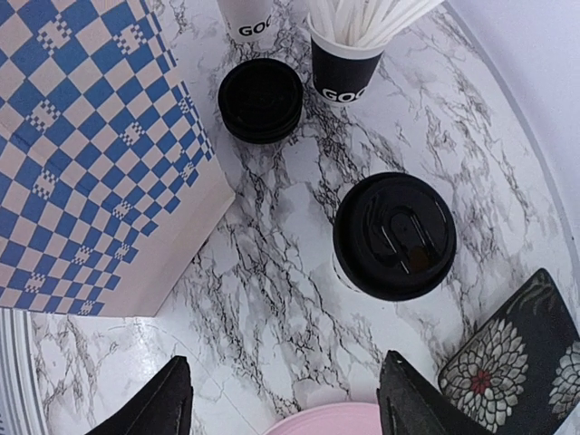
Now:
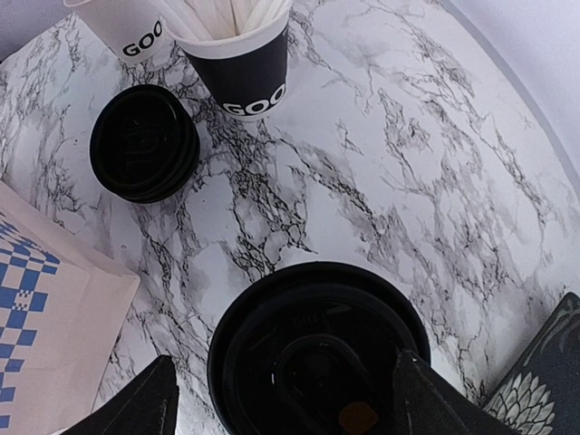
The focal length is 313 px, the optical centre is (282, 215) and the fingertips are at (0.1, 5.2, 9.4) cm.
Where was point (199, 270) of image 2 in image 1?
[287, 199]
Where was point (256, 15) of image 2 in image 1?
[367, 39]
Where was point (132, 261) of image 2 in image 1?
[231, 185]
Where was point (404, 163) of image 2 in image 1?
[437, 158]
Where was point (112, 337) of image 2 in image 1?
[202, 240]
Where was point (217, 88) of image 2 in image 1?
[324, 76]
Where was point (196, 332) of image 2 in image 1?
[277, 244]
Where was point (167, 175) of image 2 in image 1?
[277, 127]
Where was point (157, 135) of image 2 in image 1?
[273, 98]
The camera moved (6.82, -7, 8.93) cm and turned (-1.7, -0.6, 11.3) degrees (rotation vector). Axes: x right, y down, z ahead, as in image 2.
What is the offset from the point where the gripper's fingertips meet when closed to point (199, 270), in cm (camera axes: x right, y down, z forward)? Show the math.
Same point in image 1: (287, 199)
Lens distortion: small
Without the rotation = (287, 199) rotated by (1.7, 0.6, -11.3) degrees = (286, 189)
Shift in x = 286 - 199 = 87 px
Pixels from centre = 286 - 282 = 4 px
Depth = (focal length · move right - pixels from centre · move ahead) / shift = (313 · 6.82 - 4 · 8.93) / 87 = (2134.66 - 35.72) / 87 = 2098.94 / 87 = 24.1 cm
Right of the camera ≈ -6.6 cm
Down from the camera ≈ 4.4 cm
From the fingertips = (right, down, depth) - fingertips = (-6.6, 4.4, 24.1) - (0.1, 5.2, 9.4) = (-6.7, -0.8, 14.7) cm
If I closed now, would that point be between the fingertips? no
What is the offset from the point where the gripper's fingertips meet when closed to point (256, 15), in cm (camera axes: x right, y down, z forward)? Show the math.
Same point in image 1: (367, 39)
Lens distortion: too large to triangulate
Estimated depth ≈ 17.1 cm
Right of the camera ≈ -1.6 cm
Down from the camera ≈ -12.7 cm
From the fingertips = (right, down, depth) - fingertips = (-1.6, -12.7, 17.1) - (0.1, 5.2, 9.4) = (-1.7, -17.9, 7.7) cm
If I closed now, would that point be between the fingertips? no
